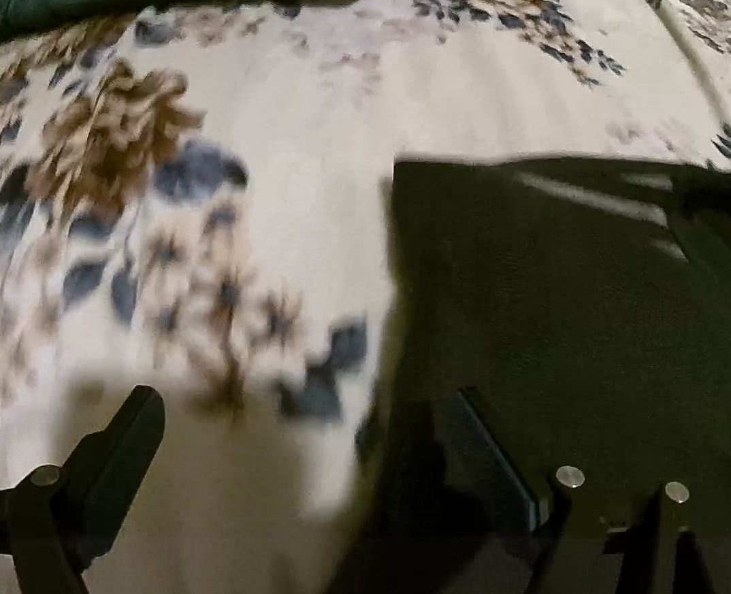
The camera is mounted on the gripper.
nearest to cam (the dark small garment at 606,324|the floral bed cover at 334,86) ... the dark small garment
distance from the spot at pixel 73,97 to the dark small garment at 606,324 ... 15.3 inches
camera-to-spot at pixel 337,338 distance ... 6.6 inches
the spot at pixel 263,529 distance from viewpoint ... 5.4 inches
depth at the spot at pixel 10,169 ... 8.6 inches
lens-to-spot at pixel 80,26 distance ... 12.0 inches
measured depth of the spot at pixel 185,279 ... 7.1 inches
